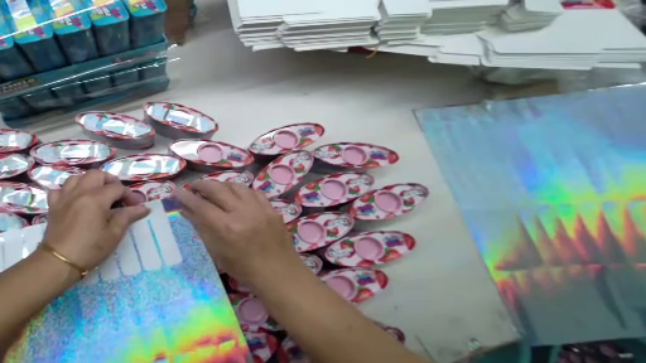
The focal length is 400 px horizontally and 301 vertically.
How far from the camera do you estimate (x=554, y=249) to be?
24.85 inches

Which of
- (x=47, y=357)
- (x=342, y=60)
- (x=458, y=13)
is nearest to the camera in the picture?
(x=47, y=357)

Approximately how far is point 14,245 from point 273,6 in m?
0.415

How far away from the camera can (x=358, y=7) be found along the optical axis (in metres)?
0.428

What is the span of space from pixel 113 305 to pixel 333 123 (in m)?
0.384

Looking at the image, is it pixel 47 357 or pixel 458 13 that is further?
pixel 458 13

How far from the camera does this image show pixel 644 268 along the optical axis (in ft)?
2.152

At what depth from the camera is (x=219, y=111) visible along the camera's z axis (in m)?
0.518

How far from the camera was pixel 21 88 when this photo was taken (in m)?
0.313

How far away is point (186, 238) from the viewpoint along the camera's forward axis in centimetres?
40.2

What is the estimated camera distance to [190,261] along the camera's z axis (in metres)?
0.398

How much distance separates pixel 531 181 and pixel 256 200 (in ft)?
1.243

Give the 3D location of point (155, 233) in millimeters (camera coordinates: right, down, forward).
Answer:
(-156, 73, 388)

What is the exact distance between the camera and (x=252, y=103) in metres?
0.539

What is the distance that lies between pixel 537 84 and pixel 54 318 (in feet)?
2.195

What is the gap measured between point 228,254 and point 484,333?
33.2 centimetres

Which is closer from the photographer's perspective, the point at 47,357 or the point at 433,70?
the point at 47,357

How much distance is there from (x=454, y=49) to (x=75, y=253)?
19.18 inches

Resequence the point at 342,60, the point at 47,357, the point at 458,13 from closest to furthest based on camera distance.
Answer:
the point at 47,357, the point at 458,13, the point at 342,60

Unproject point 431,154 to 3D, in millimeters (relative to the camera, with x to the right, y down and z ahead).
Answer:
(128, -50, 611)

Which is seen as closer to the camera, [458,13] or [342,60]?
[458,13]

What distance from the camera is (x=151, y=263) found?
38.4 centimetres

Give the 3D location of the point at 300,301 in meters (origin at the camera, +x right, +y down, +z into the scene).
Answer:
(-0.022, 0.117, 0.357)
